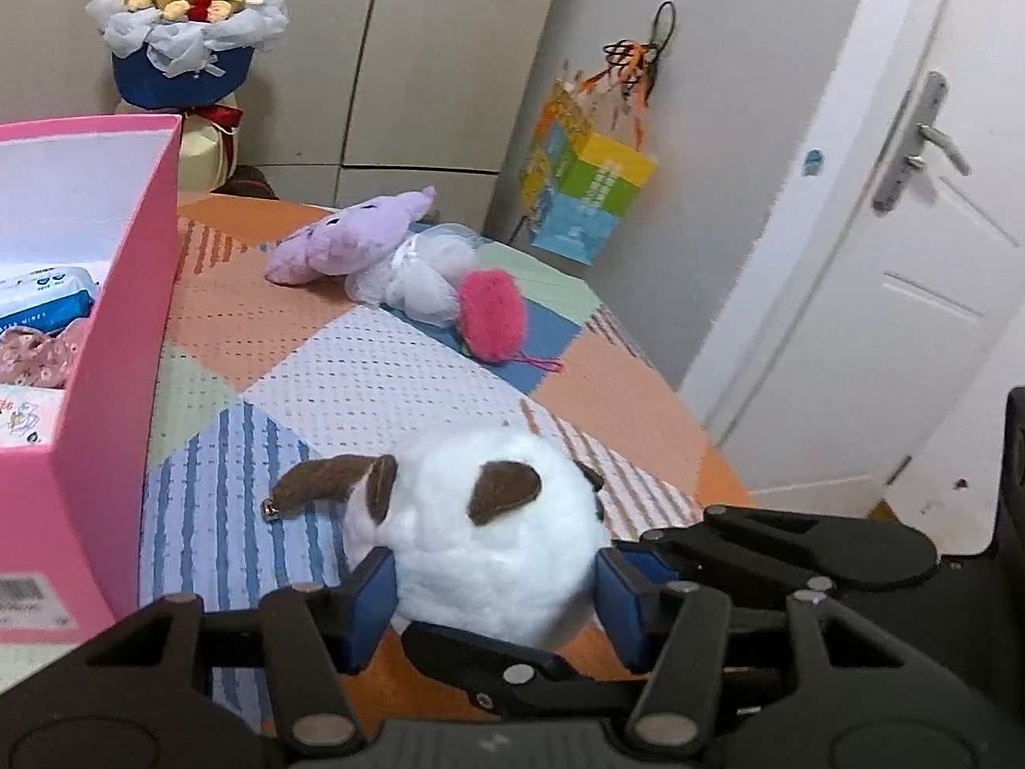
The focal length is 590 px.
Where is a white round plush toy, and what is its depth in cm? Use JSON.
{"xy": [491, 529], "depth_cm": 14.6}
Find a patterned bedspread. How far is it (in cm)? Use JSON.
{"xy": [269, 377], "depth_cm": 31.4}
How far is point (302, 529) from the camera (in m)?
0.251
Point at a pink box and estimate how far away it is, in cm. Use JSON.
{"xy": [77, 190], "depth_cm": 29.6}
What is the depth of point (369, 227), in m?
0.341
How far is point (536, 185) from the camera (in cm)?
86.9
